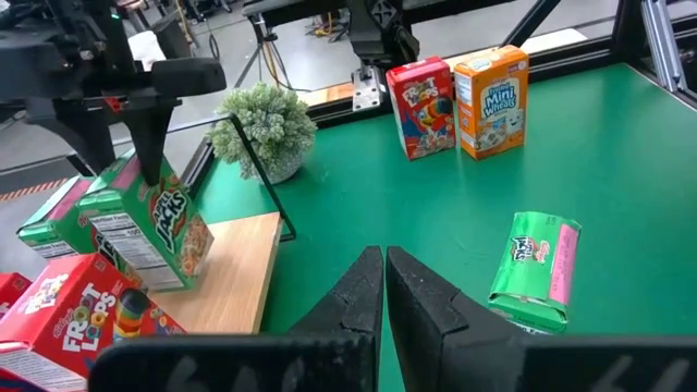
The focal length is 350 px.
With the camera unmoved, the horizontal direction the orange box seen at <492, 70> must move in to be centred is left.
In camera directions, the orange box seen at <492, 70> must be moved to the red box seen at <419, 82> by 3.0 inches to the left, 0.0 inches down and 1.5 inches forward.
